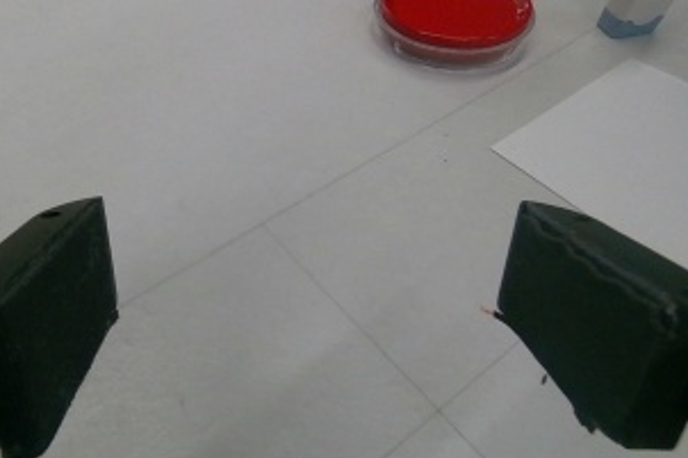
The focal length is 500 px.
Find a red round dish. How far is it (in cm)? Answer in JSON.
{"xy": [452, 33], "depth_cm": 23.7}
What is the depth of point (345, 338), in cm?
16.3
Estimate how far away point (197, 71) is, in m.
0.25
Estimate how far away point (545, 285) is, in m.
0.09
